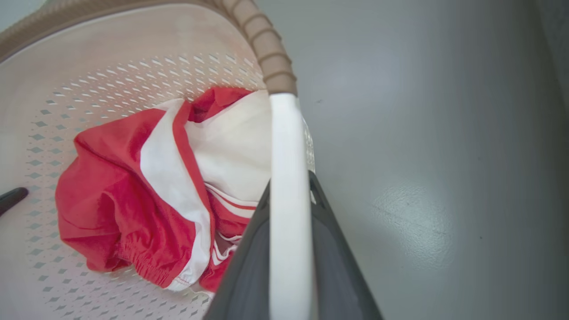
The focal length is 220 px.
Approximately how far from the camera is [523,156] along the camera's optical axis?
18.6 centimetres

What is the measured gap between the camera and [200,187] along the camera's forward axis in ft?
0.559

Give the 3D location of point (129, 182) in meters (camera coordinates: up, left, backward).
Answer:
(-0.020, 0.130, -0.180)

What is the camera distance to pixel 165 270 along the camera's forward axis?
18.2 centimetres

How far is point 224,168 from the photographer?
0.168m

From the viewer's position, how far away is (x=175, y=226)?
7.17 inches

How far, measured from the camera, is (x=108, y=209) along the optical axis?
180 mm

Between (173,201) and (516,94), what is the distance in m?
0.318

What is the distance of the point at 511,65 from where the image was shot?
0.633 ft

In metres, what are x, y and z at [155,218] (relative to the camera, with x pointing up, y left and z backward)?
(-0.051, 0.110, -0.184)

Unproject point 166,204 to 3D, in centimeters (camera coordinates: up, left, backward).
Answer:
(-3.7, 9.8, -17.8)

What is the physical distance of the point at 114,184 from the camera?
17.6 centimetres

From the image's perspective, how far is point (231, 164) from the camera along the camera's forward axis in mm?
168
